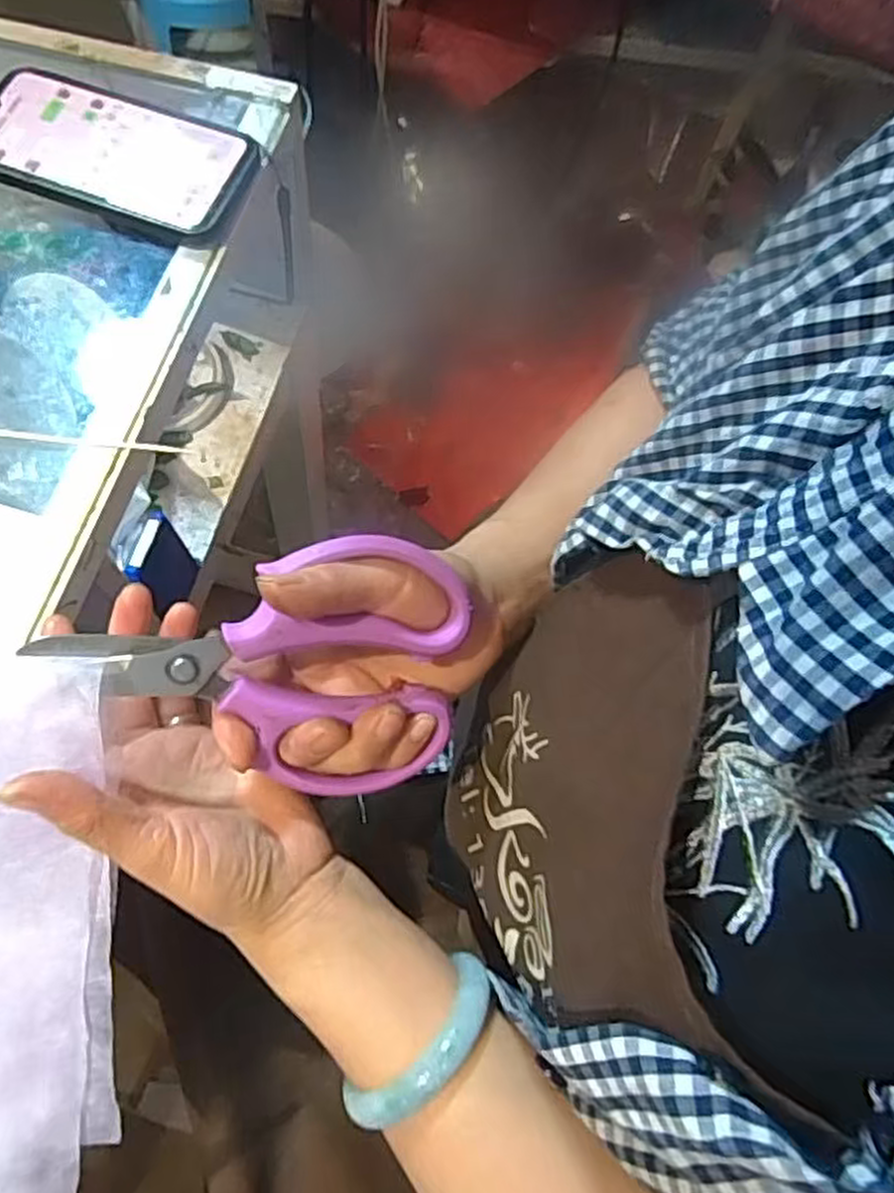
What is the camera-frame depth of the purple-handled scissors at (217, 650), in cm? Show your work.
Opposite edges: (19, 653), (470, 600)
Real size across the line of sight ≈ 16.9 cm
Apparent size = √((470 − 19)² + (653 − 600)²) = 454 px
Focal length ≈ 770 px
Depth = focal length × real size / apparent size = 770 × 16.9 / 454 = 28.7 cm
